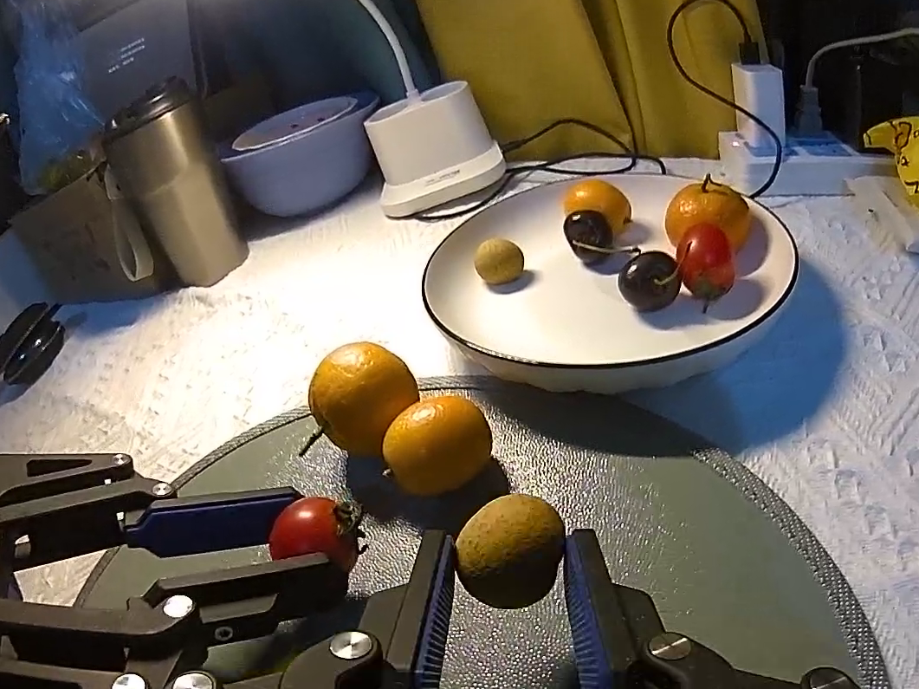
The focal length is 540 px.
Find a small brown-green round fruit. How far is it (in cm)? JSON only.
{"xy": [508, 549], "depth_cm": 11.3}
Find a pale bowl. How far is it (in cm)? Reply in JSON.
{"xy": [299, 155], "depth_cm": 36.8}
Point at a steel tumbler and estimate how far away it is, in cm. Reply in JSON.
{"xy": [173, 181], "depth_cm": 31.3}
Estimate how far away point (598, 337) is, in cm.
22.8
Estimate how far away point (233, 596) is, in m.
0.12
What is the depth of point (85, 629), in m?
0.08
